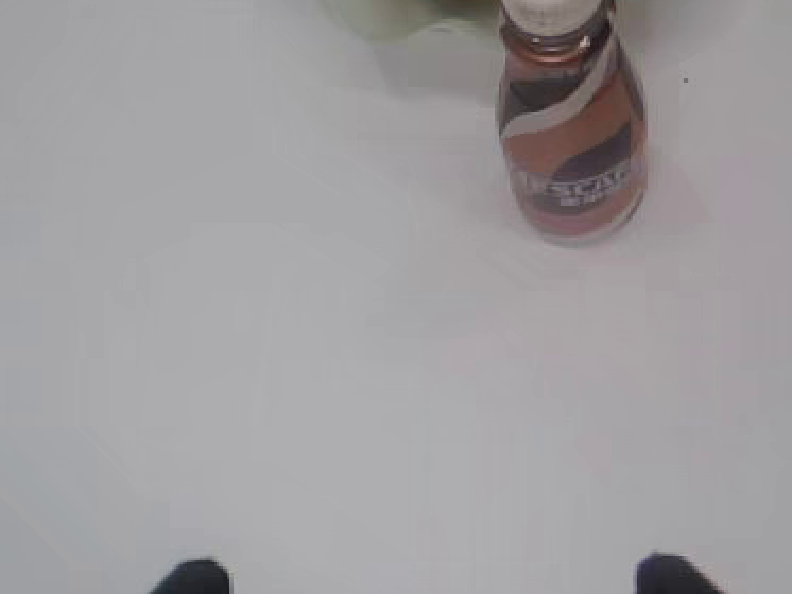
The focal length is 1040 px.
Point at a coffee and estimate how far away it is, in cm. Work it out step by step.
Pixel: (572, 119)
Endpoints: (502, 80), (635, 80)
Span in pixels = 635 - 502 = 133 px
Real span ≈ 4.9 cm
Depth = focal length * real span / span in pixels = 1040 * 4.9 / 133 = 38.3 cm
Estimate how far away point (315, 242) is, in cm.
49.4
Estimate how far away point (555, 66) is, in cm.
34.2
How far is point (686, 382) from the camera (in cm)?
43.8
